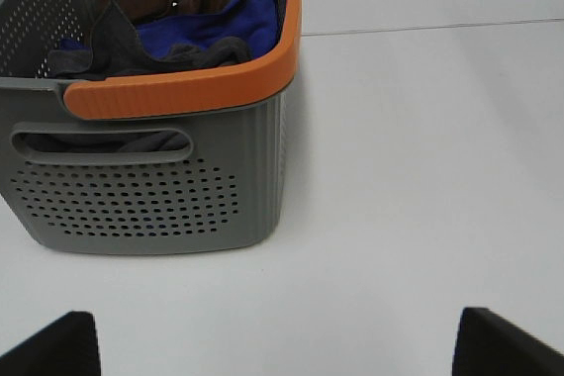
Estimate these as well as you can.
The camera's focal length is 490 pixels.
Question: Fingertips: closer than 20 centimetres to the grey perforated basket at (209, 195)?
Answer: no

